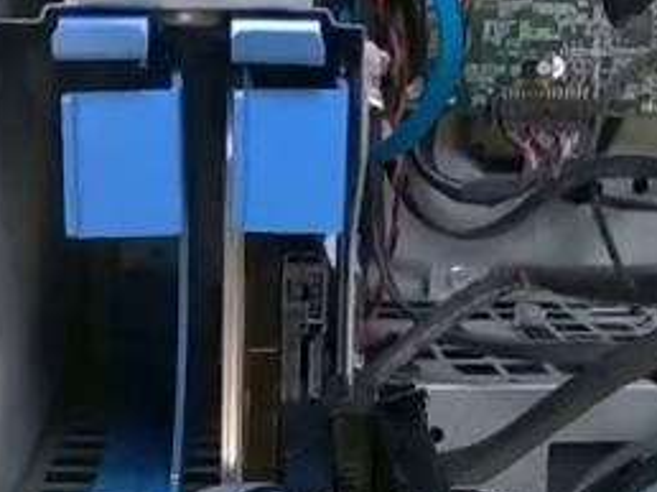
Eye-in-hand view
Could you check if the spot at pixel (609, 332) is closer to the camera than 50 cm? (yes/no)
yes
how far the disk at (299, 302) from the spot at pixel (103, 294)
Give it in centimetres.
15.2 cm
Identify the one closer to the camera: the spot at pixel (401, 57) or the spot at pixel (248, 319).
the spot at pixel (248, 319)
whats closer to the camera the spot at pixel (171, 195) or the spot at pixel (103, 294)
the spot at pixel (171, 195)
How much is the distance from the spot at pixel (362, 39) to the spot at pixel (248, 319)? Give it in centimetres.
5.6 cm
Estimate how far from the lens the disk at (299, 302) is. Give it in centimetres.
19.1 cm
